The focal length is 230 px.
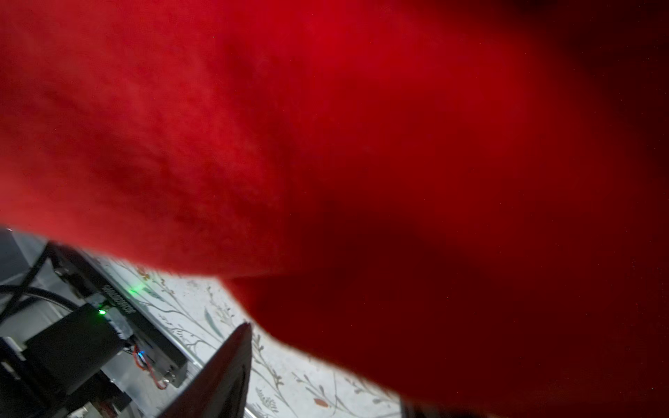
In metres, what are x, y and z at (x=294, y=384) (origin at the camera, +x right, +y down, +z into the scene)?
(-0.019, 0.110, 0.152)

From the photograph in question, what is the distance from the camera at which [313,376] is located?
0.138m

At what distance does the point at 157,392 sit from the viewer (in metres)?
0.327

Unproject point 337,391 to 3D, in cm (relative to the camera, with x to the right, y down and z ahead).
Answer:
(0.8, 9.9, 13.2)

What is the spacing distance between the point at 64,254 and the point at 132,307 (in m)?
0.100

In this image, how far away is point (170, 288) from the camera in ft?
0.597

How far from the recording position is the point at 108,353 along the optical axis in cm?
24.1

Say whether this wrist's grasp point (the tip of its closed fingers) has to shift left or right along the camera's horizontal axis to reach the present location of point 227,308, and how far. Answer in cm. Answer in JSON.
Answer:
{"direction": "left", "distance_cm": 6.1}

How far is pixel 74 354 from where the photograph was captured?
0.220m

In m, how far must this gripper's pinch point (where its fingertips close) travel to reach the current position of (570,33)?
0.106

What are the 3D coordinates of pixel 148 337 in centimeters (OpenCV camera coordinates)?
(-17.7, 12.7, 23.7)

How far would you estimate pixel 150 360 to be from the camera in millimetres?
263

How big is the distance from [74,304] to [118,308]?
105 millimetres

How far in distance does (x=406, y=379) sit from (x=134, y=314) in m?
0.287

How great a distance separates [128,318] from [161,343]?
0.043 meters

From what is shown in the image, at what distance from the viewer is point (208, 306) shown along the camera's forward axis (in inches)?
6.43

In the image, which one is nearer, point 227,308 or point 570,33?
point 570,33

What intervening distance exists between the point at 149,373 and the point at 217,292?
0.251 metres

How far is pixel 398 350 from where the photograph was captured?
74mm

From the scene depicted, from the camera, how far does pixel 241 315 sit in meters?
0.147

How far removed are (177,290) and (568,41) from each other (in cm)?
22.3
